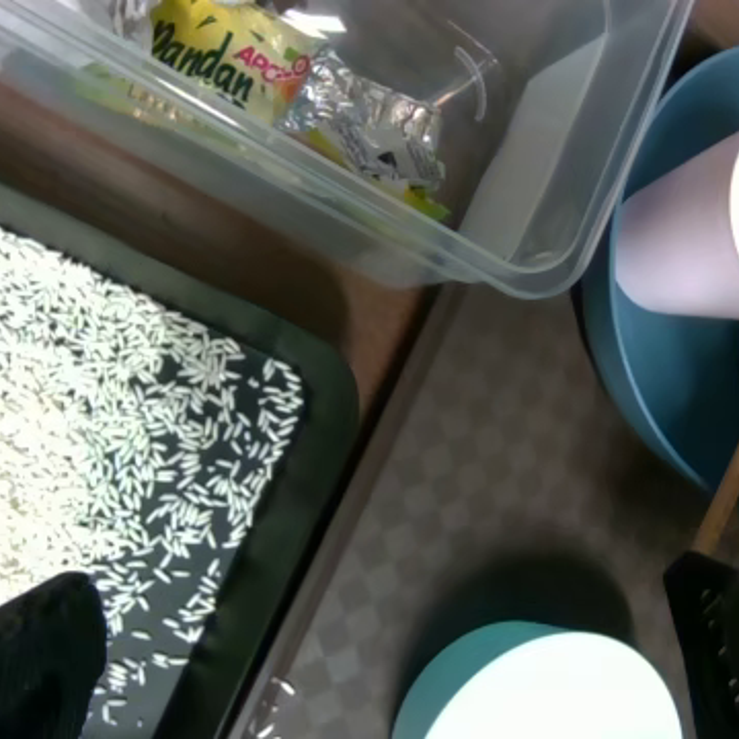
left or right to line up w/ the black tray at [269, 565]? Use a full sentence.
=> The black tray is positioned to the gripper's left.
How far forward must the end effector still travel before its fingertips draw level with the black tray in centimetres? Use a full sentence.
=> The forward distance from the fingertips along the gripper's pointing direction to the black tray is 12.0cm.
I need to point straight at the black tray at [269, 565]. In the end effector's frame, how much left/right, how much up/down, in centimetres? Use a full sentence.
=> In the tool frame, pointing the fingers straight at the black tray at [269, 565] calls for a shift of 5.1cm left and 10.2cm down.
